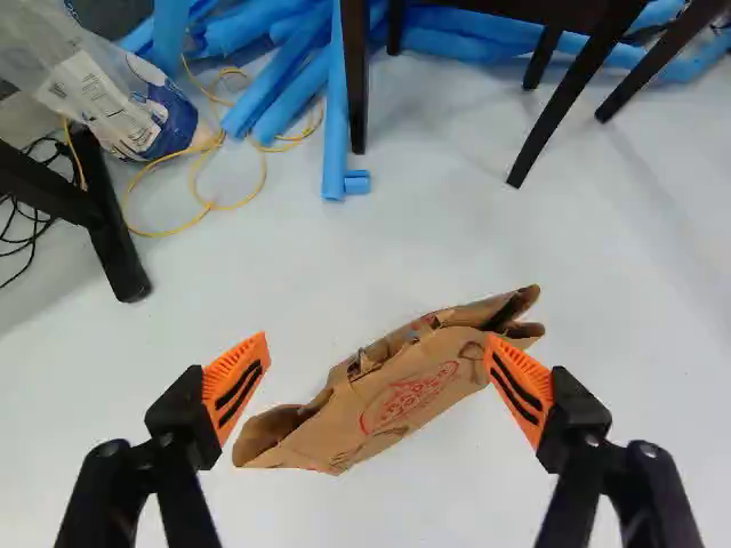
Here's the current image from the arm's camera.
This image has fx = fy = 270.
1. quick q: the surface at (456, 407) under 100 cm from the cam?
yes
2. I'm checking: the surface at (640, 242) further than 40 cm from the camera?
yes
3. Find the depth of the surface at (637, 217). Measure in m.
roughly 0.712 m
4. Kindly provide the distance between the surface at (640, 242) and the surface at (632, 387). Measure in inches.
roughly 14.5 in
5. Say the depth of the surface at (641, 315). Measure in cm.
roughly 64.5 cm
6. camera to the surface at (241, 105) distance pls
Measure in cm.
roughly 72.5 cm
